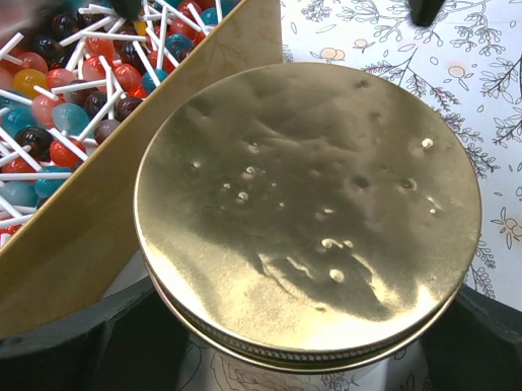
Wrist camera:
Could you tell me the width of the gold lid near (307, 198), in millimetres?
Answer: 78 mm
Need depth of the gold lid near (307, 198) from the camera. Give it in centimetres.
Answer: 9 cm
